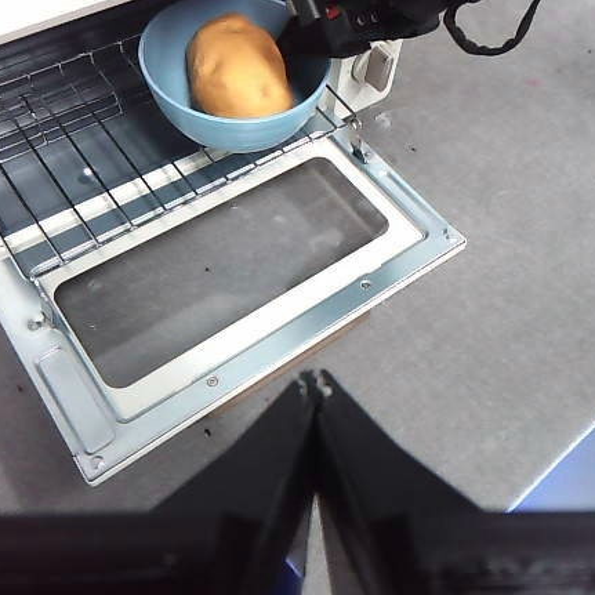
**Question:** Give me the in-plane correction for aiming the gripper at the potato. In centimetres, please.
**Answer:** left by 4.8, up by 4.9

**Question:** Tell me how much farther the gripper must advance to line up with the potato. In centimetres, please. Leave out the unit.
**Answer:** 30.5

